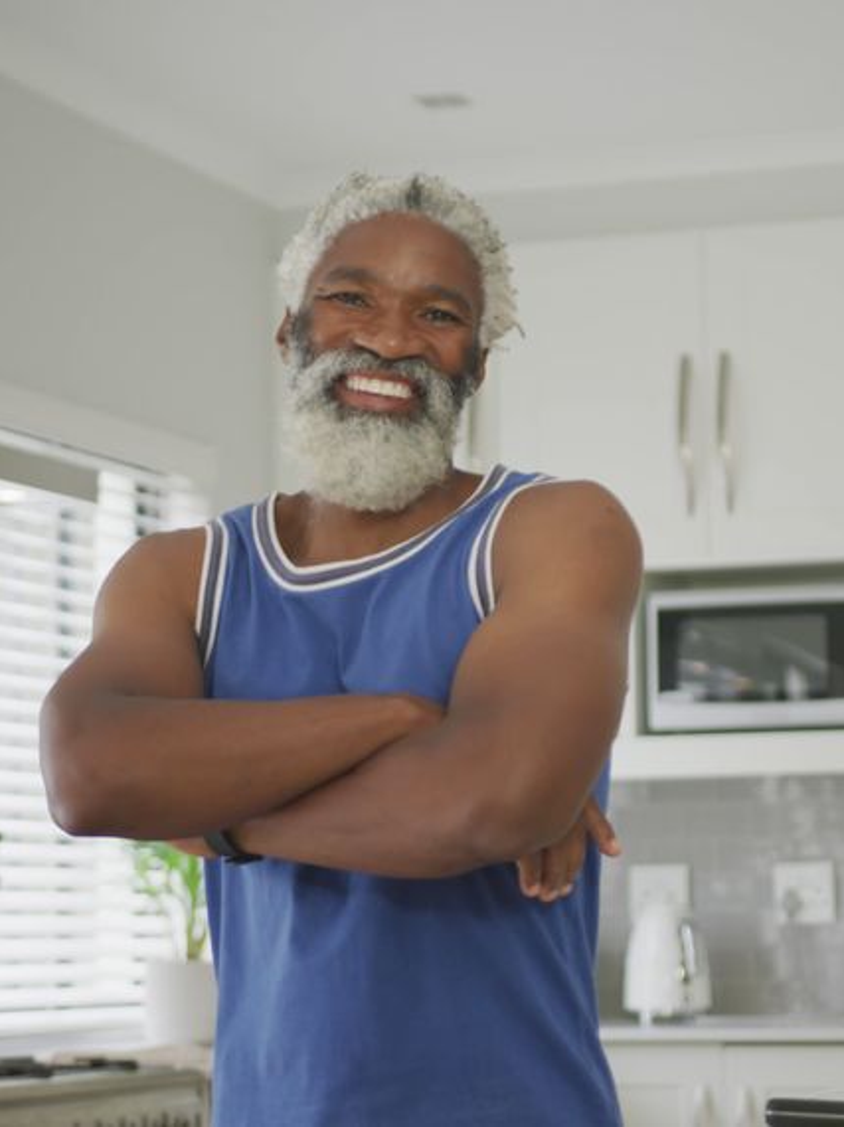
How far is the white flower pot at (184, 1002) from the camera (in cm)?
466.0
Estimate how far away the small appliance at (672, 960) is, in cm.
510.9
